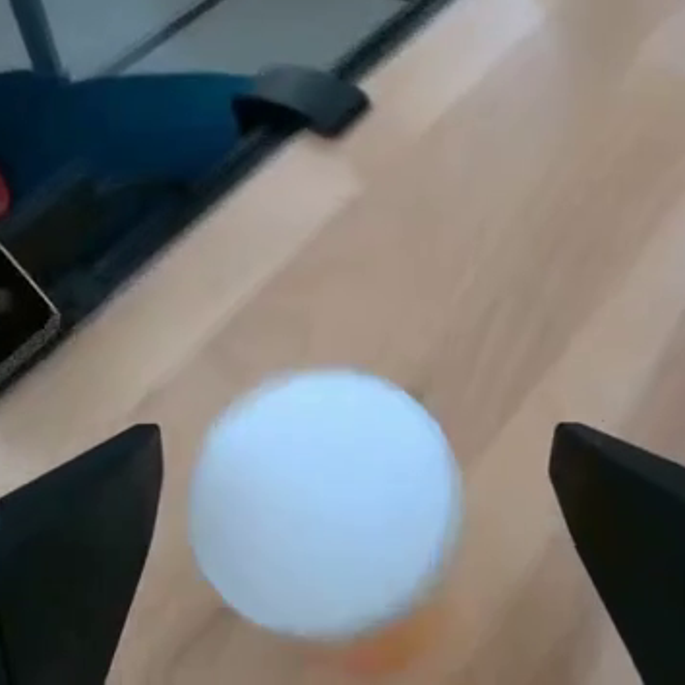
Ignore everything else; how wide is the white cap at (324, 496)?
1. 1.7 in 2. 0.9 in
1
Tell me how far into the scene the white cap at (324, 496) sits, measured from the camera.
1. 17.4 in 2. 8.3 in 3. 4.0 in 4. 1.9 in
3
